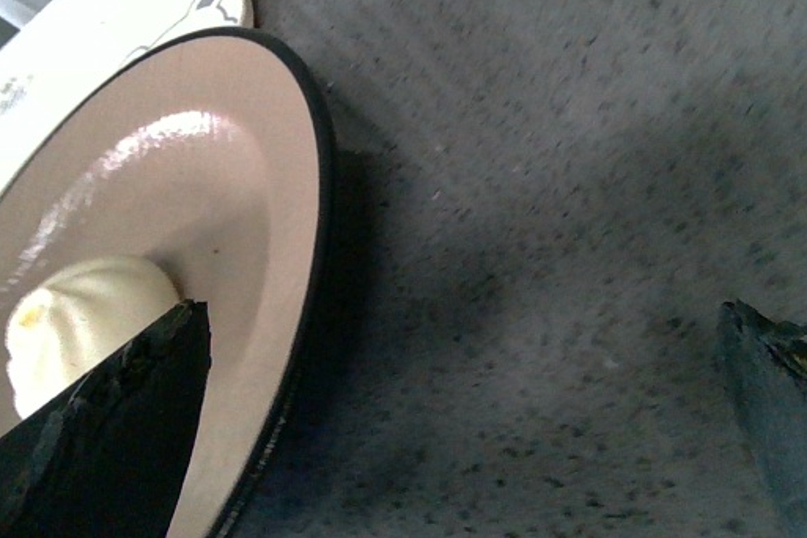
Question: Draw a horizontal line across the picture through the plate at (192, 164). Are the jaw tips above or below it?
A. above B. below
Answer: B.

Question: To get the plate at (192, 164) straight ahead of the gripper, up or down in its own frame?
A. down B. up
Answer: A.

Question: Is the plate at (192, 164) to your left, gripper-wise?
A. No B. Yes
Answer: B.

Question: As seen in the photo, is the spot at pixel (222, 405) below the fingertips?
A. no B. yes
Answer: B.

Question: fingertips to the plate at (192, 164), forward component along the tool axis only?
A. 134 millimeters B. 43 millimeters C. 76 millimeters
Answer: A.

